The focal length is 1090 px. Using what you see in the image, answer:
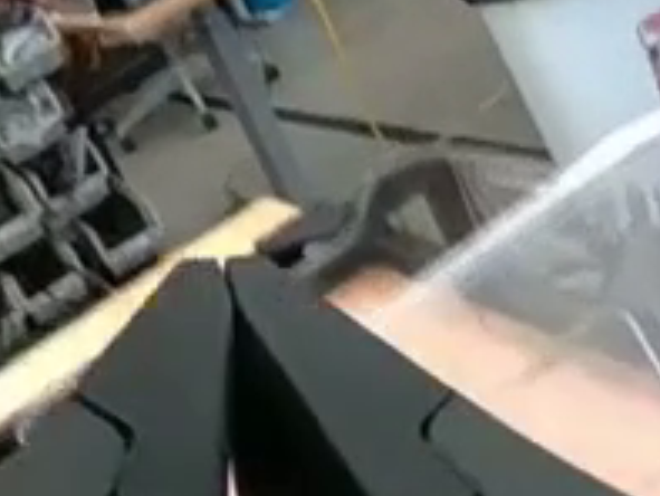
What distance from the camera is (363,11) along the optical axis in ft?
14.047

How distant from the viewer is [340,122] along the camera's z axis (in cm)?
341.5

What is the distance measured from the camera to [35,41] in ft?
7.005

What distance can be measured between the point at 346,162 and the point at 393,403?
3.072 metres

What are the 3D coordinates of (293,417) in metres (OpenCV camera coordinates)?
(-0.003, 0.012, 0.079)

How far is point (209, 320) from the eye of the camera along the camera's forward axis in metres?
0.088

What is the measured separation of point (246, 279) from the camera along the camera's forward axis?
0.099 m

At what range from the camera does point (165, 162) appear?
370.7cm

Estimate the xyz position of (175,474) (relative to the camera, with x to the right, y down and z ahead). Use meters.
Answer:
(-0.009, 0.013, 0.064)

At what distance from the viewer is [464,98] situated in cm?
318.0

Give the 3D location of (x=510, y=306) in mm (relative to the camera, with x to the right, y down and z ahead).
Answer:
(58, 19, 392)

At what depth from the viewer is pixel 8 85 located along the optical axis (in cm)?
209.6

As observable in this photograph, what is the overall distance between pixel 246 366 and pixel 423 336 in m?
0.282

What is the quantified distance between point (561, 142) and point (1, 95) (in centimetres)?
110.0

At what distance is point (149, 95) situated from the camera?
4150 mm
